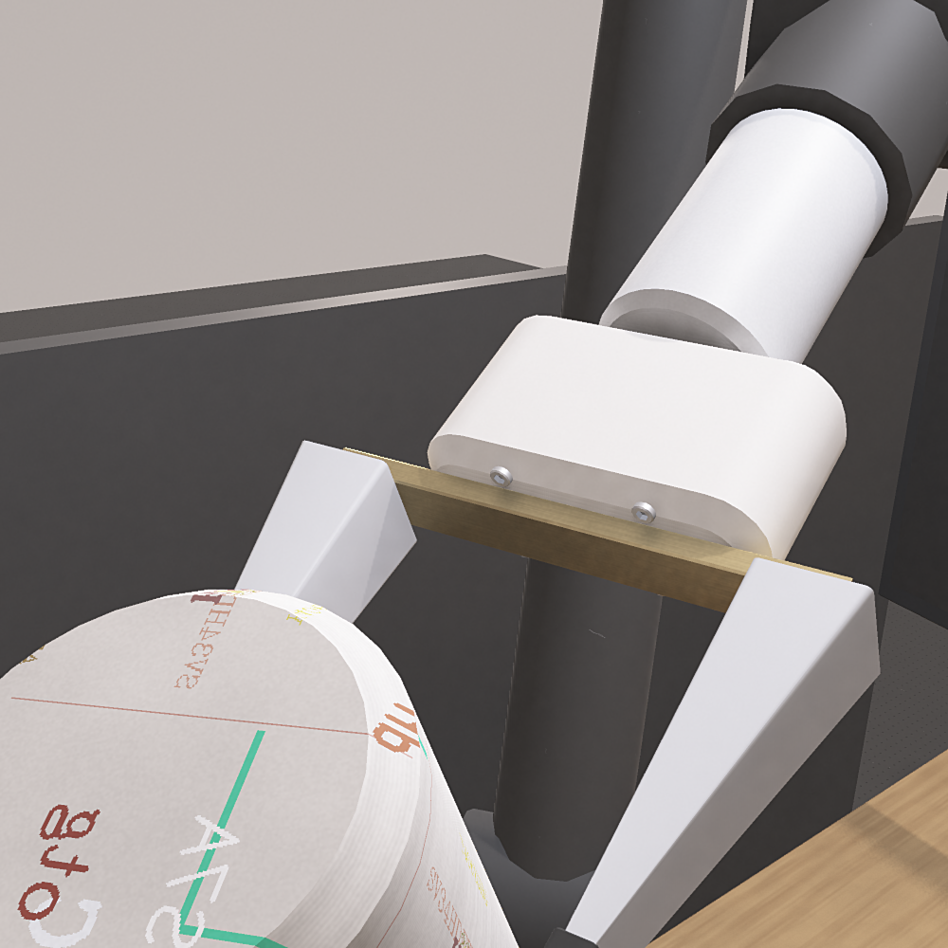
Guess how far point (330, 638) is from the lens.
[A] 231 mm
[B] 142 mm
A
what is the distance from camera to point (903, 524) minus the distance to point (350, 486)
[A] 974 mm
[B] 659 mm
B
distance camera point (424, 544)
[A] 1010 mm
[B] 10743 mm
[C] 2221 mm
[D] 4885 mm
A
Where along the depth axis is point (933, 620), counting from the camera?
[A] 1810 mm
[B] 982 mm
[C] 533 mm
B
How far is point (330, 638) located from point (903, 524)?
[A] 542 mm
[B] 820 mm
B
